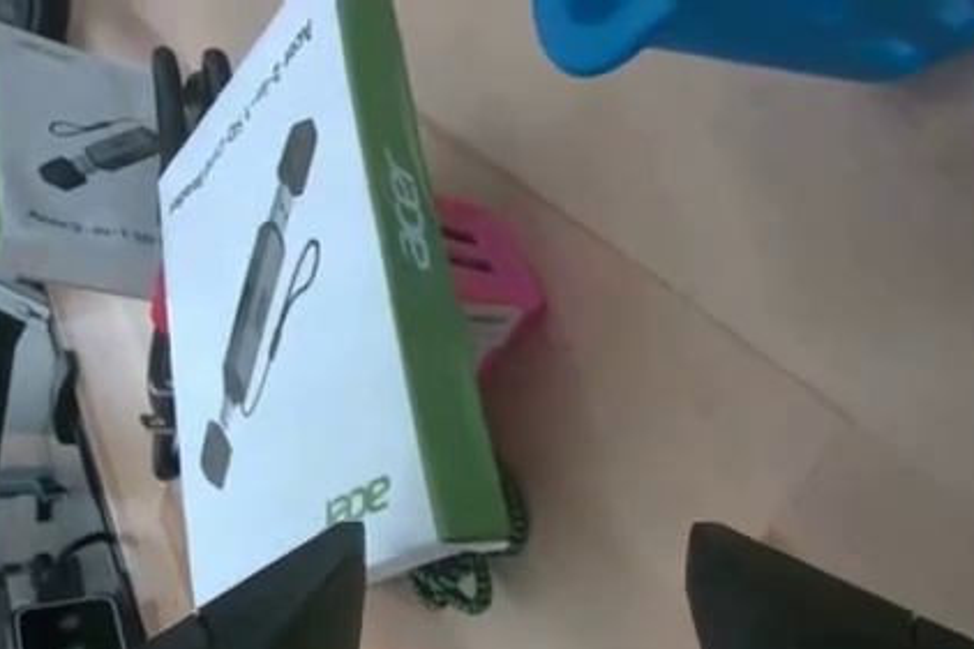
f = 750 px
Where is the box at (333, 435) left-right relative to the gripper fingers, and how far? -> 32mm to the left.
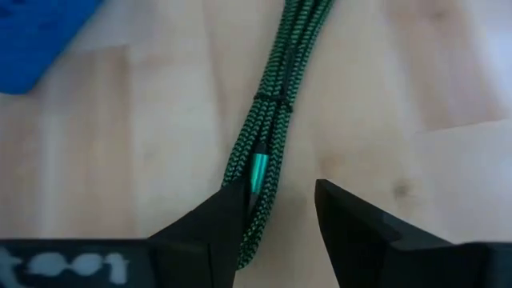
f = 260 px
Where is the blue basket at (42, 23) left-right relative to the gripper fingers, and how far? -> 111mm to the left.
